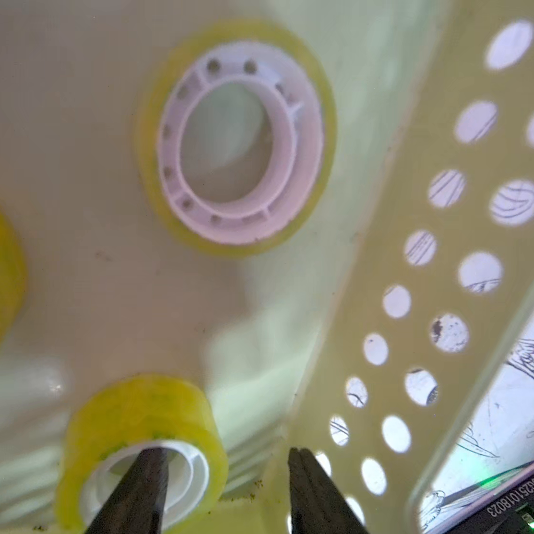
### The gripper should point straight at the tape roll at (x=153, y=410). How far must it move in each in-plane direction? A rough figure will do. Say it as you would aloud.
left two centimetres, up two centimetres

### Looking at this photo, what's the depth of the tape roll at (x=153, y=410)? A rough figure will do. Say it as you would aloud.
nine centimetres

